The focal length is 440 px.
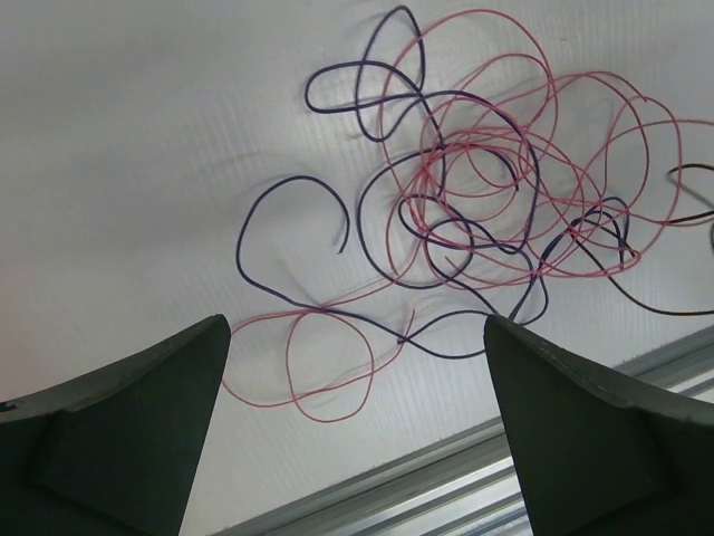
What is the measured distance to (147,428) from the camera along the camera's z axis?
9.5 centimetres

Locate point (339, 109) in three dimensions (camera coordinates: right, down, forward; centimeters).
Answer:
(-0.3, -8.5, 21.7)

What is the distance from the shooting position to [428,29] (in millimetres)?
211

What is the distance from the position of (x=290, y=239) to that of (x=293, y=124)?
0.192 feet

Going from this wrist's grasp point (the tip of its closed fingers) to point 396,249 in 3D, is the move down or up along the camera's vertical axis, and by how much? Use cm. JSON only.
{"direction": "up", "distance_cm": 3.5}

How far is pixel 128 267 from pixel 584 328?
11.21 inches

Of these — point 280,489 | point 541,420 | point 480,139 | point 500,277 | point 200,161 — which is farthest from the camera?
point 280,489

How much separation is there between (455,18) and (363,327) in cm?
17.2

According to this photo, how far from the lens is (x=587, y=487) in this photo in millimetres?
82

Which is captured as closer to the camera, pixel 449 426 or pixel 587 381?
pixel 587 381

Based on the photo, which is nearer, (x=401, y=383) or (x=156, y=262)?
(x=156, y=262)

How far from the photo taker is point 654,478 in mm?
63

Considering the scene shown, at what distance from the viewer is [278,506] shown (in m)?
0.297

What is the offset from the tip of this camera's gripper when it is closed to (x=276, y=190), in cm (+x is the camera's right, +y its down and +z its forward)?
(-3.4, -6.4, 7.5)

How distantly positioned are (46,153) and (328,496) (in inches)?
10.35

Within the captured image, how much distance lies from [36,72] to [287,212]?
0.402 feet

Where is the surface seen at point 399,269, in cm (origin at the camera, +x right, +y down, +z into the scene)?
(3.1, -0.7, 25.3)

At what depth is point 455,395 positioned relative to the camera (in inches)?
11.51

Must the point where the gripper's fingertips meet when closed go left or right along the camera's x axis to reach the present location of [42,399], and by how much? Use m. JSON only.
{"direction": "left", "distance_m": 0.054}

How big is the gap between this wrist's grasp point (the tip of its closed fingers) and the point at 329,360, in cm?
11.9

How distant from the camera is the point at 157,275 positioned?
0.746 feet

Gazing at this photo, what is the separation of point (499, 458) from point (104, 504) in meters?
0.300

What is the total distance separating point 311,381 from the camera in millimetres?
267

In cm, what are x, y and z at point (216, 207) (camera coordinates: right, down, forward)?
(-6.5, -3.7, 22.2)

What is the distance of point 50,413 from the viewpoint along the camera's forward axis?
0.070m

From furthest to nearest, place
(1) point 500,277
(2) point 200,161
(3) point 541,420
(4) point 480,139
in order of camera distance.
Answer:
(1) point 500,277 > (4) point 480,139 > (2) point 200,161 > (3) point 541,420
